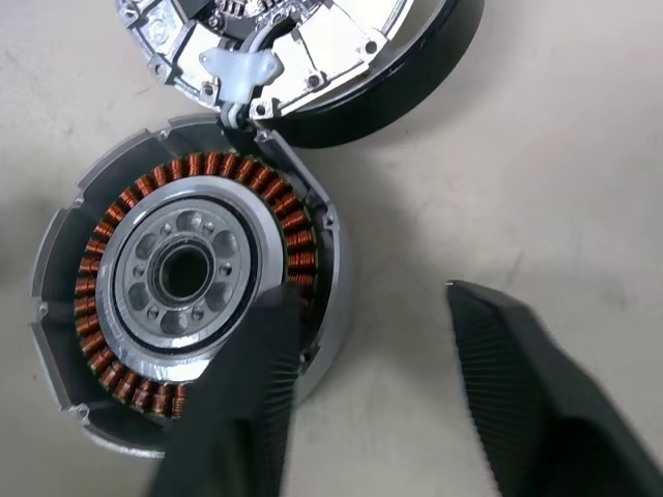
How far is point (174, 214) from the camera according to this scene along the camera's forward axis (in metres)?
0.120

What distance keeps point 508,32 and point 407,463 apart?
143 mm

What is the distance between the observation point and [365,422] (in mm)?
115

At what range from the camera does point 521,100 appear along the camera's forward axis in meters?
0.132

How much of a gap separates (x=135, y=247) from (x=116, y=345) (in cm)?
2.8

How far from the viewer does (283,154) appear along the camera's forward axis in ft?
0.393

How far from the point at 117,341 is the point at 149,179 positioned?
0.050 m

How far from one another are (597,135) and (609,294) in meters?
0.049

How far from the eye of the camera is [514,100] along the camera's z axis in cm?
13.3

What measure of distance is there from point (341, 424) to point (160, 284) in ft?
0.215

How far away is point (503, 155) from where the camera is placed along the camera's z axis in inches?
5.08

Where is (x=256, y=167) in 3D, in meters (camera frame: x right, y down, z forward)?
(-0.021, -0.024, 0.119)

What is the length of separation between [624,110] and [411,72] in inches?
2.62

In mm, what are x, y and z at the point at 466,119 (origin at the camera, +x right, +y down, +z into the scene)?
(47, -43, 136)

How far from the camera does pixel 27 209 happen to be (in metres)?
0.178

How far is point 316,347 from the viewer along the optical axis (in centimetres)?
10.6

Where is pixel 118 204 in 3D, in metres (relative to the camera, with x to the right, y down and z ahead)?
(-0.067, -0.014, 0.129)

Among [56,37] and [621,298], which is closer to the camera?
[621,298]

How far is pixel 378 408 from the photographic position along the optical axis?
0.378 feet

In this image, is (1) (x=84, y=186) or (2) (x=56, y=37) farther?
(2) (x=56, y=37)
